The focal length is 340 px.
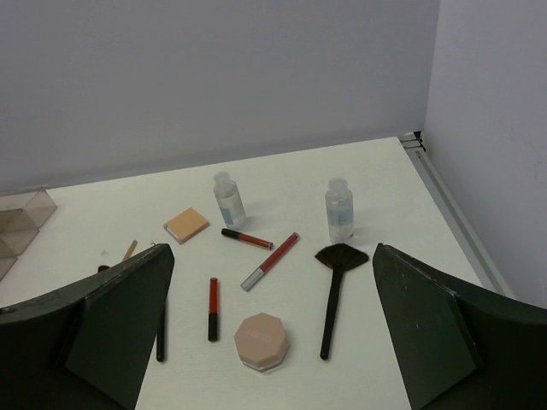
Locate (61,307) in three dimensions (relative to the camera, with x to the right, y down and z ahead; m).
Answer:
(-0.048, 0.024, 0.077)

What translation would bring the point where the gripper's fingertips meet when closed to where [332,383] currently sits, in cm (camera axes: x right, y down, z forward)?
(7.2, 18.9, 23.9)

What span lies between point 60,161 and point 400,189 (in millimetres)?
815

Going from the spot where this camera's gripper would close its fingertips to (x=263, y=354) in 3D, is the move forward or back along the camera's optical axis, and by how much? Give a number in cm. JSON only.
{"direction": "forward", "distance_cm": 25.3}

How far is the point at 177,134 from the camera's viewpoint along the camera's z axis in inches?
31.40

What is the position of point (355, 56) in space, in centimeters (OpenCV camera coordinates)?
(17.2, -29.6, 67.5)

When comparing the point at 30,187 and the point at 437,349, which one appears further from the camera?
the point at 30,187

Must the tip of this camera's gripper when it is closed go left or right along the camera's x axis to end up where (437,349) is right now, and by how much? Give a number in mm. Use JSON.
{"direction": "right", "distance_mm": 45}

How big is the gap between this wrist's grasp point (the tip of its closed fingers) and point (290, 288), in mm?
367

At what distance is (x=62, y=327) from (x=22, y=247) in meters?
0.763

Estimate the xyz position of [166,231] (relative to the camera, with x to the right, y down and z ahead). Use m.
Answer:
(-0.201, 0.053, 0.650)

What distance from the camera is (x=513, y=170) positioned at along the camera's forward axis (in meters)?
0.462

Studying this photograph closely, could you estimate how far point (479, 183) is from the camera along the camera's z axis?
55.2 cm

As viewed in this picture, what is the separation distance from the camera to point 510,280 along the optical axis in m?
0.487

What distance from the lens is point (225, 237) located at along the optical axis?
1.994ft

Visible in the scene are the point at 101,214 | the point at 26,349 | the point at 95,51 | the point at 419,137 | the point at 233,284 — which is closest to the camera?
the point at 26,349

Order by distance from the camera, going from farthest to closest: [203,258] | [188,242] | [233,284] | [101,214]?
[101,214] > [188,242] > [203,258] > [233,284]

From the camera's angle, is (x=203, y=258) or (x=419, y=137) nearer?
(x=203, y=258)

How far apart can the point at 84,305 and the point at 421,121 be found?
821 mm

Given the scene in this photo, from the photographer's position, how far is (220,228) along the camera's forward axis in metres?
0.629

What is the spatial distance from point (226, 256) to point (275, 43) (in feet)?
1.387

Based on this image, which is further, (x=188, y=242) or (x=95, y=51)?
(x=95, y=51)

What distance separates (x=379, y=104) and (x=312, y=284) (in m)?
0.457

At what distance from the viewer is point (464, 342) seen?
0.254 ft

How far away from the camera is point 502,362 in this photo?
65 mm

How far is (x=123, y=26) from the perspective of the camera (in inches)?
25.12

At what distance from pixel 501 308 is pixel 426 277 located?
2.6cm
